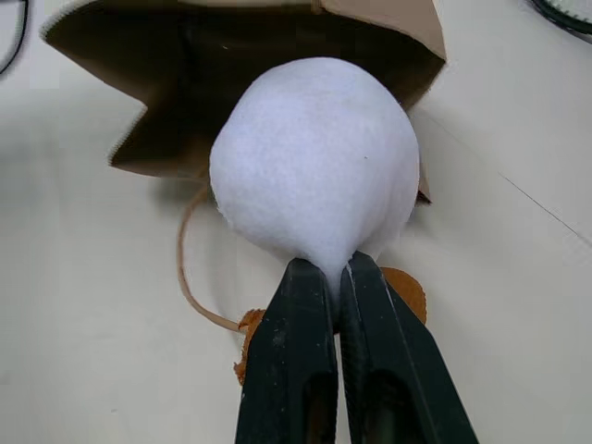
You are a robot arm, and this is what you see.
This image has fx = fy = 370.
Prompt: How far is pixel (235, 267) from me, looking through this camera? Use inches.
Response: 8.7 inches

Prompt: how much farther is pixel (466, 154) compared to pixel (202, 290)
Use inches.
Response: 2.6 inches

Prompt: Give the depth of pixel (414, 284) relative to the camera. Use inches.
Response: 4.3 inches

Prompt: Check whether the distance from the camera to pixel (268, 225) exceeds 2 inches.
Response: yes

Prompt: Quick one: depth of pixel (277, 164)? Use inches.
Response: 3.6 inches

